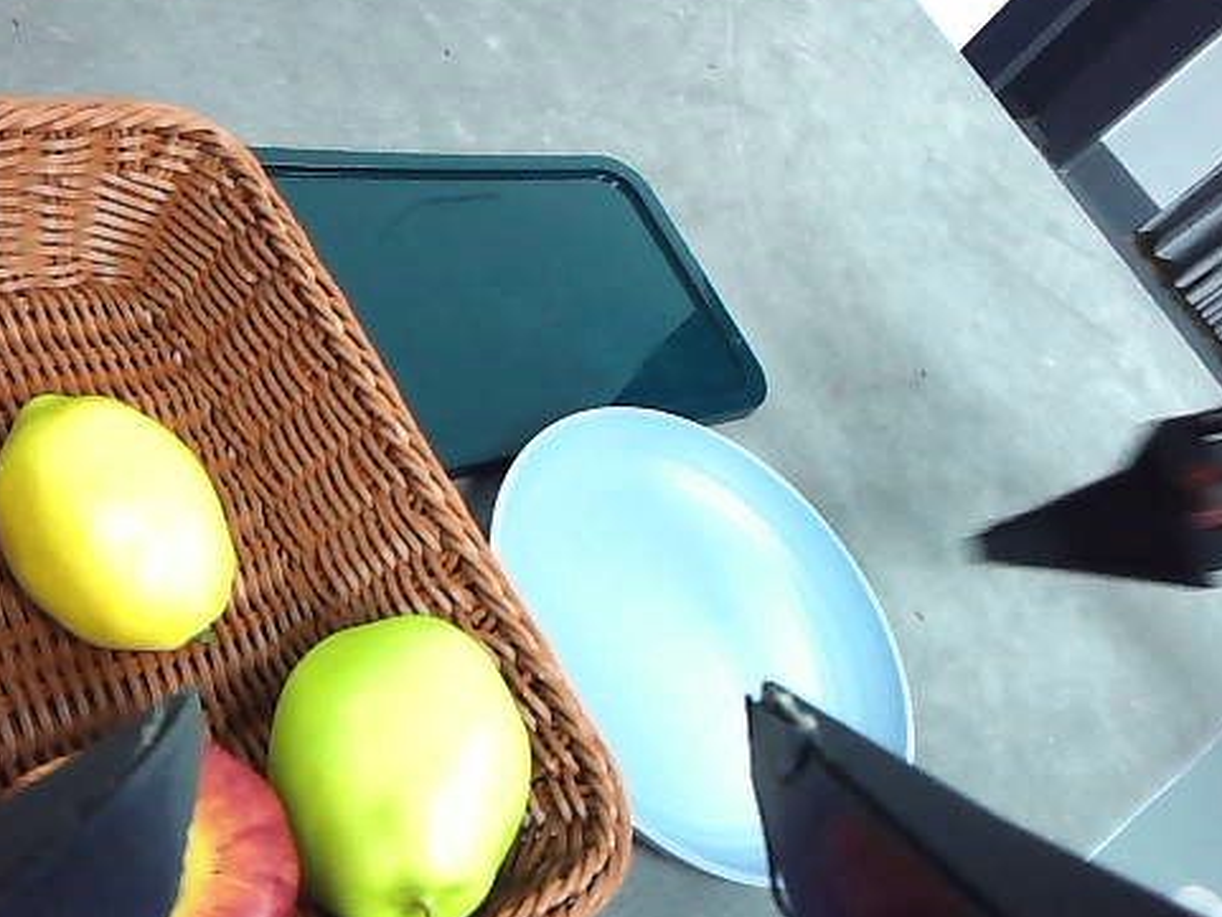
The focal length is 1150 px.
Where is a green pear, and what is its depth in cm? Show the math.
Position in the image: (397, 765)
Edges: (271, 725), (519, 831)
Size in the image = sqrt((519 - 271)^2 + (831 - 725)^2) = 270 px
True size: about 7.0 cm
Distance = focal length * true size / size in the image = 1150 * 7.0 / 270 = 29.8 cm
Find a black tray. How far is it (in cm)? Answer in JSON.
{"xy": [511, 285], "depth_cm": 52.7}
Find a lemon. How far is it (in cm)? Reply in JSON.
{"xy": [113, 522], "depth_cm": 30.0}
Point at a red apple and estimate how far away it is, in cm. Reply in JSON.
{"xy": [224, 908], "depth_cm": 25.9}
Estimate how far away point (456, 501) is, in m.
0.36
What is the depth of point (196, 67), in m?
0.50
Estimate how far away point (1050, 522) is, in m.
0.43
